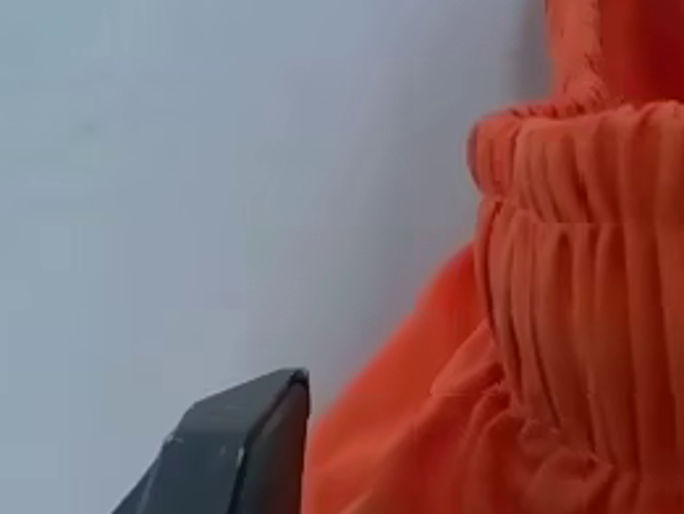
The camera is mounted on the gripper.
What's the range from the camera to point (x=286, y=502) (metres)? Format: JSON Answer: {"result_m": 0.086}
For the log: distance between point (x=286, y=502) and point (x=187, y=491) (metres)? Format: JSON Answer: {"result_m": 0.014}
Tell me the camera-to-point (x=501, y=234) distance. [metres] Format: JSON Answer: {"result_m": 0.077}
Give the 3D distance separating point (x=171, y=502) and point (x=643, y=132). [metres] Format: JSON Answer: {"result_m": 0.041}
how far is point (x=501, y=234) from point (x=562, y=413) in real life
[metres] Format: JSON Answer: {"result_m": 0.014}
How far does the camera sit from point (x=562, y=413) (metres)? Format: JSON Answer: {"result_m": 0.075}
